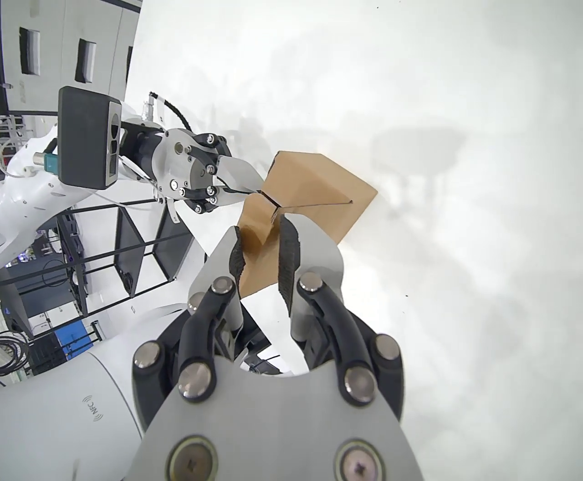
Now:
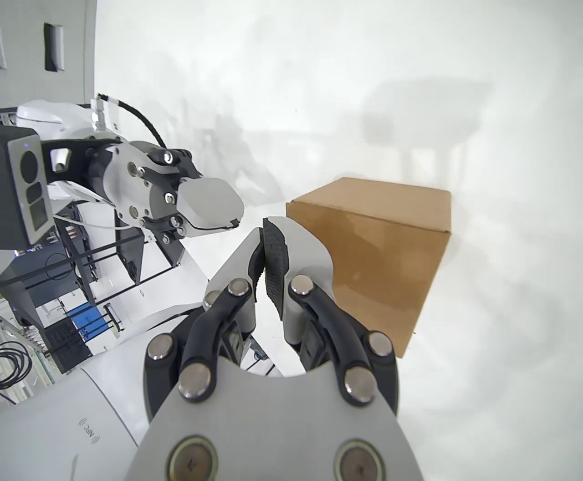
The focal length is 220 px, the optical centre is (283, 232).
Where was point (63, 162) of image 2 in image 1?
[121, 139]
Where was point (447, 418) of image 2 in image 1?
[443, 382]
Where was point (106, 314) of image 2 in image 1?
[93, 332]
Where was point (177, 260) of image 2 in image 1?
[174, 274]
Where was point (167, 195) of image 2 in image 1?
[209, 166]
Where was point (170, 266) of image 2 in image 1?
[166, 280]
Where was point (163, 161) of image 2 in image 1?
[205, 142]
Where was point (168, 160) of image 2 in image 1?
[210, 141]
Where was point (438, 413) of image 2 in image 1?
[434, 378]
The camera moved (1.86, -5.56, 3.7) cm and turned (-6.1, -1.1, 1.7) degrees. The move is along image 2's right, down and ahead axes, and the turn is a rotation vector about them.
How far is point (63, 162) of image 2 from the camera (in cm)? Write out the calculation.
Same point in image 1: (121, 139)
Lens distortion: too large to triangulate
Depth ≈ 17.5 cm
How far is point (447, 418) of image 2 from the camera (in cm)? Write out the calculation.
Same point in image 1: (443, 382)
Lens distortion: too large to triangulate
Depth ≈ 20.8 cm
